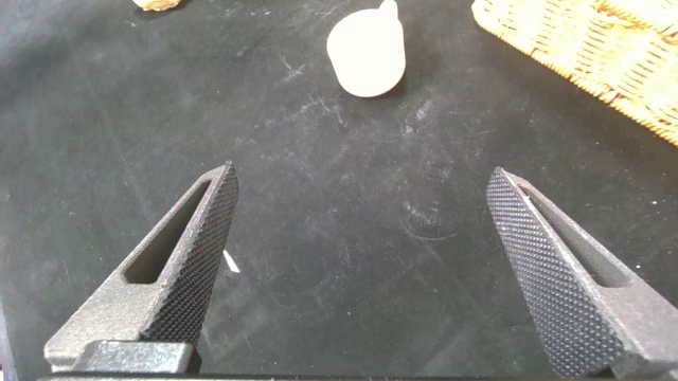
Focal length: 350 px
the camera and the cup at column 367, row 55 more than 100 mm apart? Yes or no?

yes

Need to know the nearer one: the spot at pixel column 207, row 344 or the spot at pixel column 42, row 52.

the spot at pixel column 207, row 344

Find the distance between the spot at pixel column 170, row 98 and the camera.

roughly 332 mm

Can you tell if the spot at pixel column 646, row 150 is closer to the camera than the spot at pixel column 99, row 247? Yes or no?

yes

